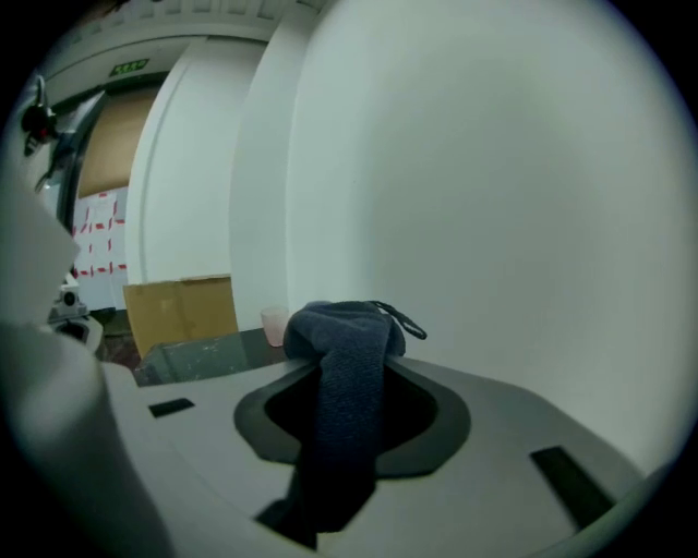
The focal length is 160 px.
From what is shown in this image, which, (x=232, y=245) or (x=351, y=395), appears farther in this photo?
(x=232, y=245)

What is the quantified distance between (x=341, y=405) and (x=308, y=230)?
15.36 inches

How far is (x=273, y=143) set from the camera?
1.669 ft

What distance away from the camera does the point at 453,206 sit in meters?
0.125

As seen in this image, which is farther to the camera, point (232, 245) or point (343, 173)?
point (232, 245)

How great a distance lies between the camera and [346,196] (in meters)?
0.257

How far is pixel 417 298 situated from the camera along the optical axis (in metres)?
0.165

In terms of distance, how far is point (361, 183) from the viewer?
224mm

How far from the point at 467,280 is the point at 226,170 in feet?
3.714

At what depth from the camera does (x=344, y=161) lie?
25.5cm

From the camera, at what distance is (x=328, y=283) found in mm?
328

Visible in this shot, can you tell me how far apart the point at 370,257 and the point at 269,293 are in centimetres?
49.5

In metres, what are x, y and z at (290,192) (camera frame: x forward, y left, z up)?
(0.522, 0.205, 0.294)

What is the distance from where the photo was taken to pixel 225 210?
2.386ft

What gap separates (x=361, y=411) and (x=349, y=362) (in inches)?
1.21

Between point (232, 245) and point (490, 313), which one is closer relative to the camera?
point (490, 313)

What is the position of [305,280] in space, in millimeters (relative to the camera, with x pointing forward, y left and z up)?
(441, 119, -12)
